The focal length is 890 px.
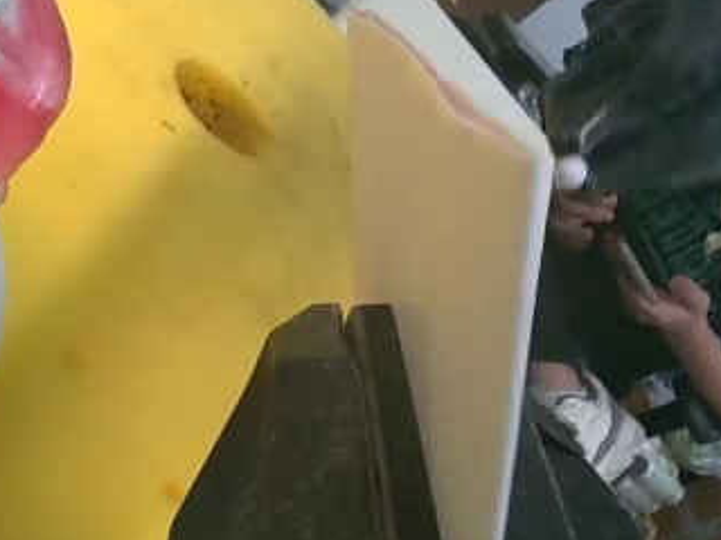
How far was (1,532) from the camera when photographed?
0.489 feet

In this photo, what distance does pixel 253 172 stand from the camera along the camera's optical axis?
28.3 centimetres

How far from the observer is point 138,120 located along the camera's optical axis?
0.25 meters

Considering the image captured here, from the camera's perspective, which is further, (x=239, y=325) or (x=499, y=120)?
(x=239, y=325)

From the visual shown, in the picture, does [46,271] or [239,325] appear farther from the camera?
[239,325]

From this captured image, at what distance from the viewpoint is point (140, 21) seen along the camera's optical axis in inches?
10.89

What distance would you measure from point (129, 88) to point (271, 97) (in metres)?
0.08

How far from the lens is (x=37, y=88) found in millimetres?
119

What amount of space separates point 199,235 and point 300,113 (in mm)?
108

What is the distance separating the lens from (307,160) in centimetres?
31.9

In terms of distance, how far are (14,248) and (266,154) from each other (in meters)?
0.12

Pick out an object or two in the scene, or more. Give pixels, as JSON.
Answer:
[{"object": "matchbox", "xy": [451, 307]}]

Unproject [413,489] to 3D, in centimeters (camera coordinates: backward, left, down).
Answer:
(-6.3, -0.4, 1.6)

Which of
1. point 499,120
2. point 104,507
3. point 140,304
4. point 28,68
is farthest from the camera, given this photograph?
point 140,304

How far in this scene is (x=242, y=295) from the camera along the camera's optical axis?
0.800ft

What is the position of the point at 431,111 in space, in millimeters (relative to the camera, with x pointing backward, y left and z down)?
(-70, -5, -12)

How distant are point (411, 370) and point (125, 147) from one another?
0.592ft

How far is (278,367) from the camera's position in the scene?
0.241 ft
